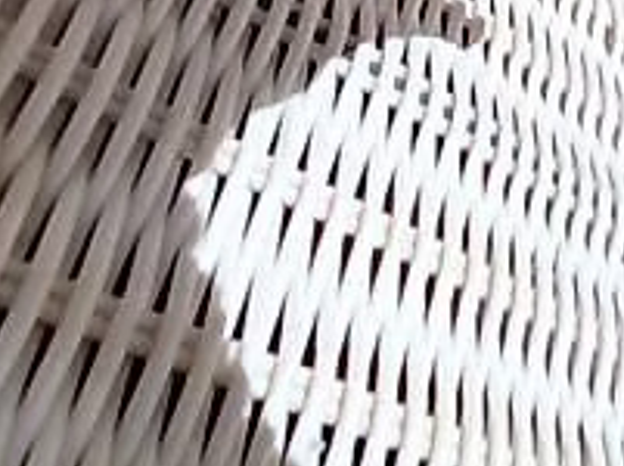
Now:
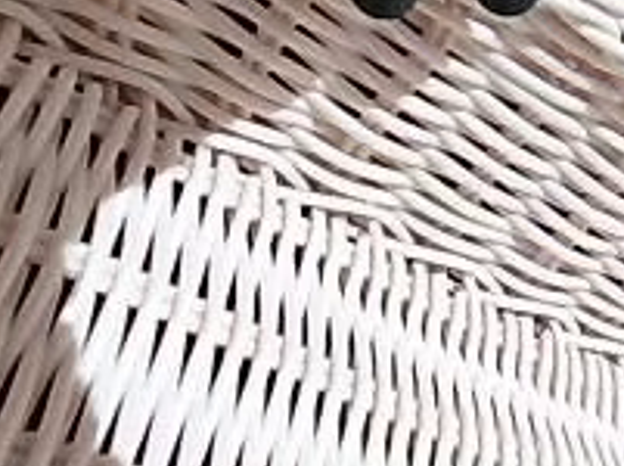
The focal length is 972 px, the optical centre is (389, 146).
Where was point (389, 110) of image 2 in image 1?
out of view
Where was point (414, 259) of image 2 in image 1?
out of view
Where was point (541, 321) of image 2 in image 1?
out of view
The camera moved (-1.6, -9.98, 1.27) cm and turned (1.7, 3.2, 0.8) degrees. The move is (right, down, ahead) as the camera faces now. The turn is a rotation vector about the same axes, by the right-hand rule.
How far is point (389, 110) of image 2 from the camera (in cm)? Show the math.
Match in image 1: out of view, so can't triangulate
Estimated depth ≈ 17.5 cm
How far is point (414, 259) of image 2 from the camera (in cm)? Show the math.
Match in image 1: out of view, so can't triangulate
Estimated depth ≈ 19.6 cm
